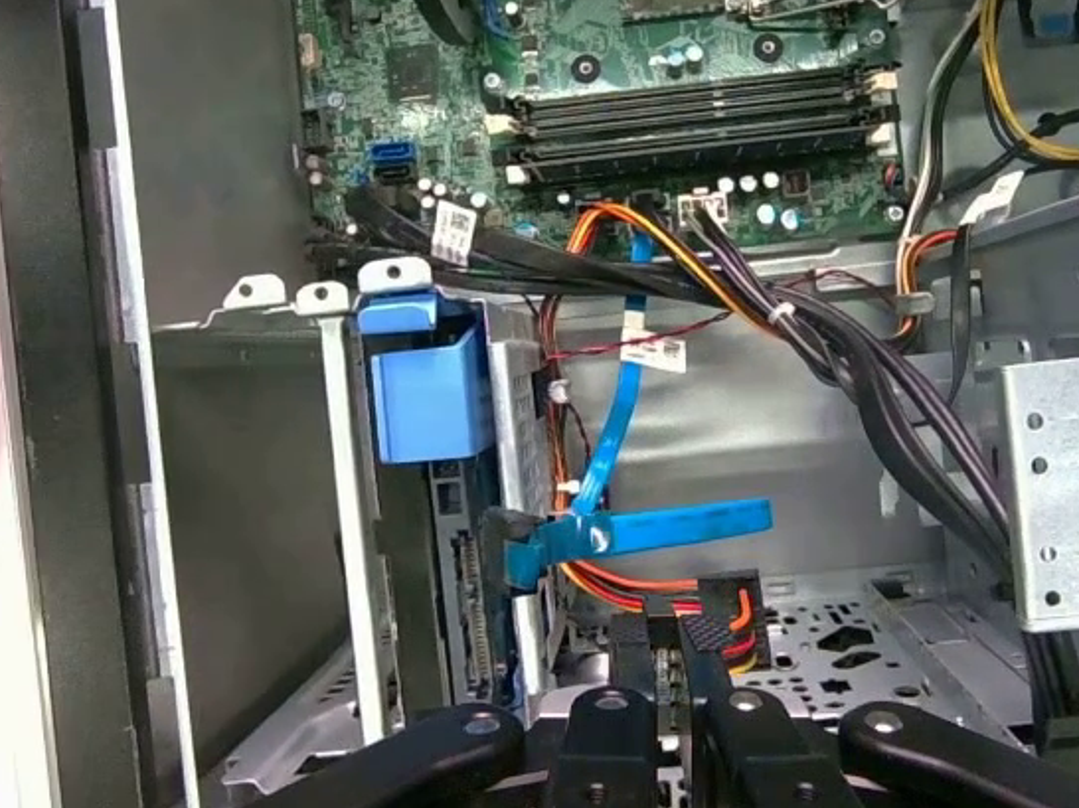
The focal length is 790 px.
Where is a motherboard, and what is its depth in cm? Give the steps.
Location: (532, 44)
Endpoints: (299, 58), (894, 58)
Apparent span = 894 - 299 = 595 px
True span ≈ 24.3 cm
Depth = focal length * true span / apparent span = 790 * 24.3 / 595 = 32.3 cm
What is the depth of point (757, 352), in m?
0.337
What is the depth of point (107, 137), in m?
0.175
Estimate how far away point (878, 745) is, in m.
0.102
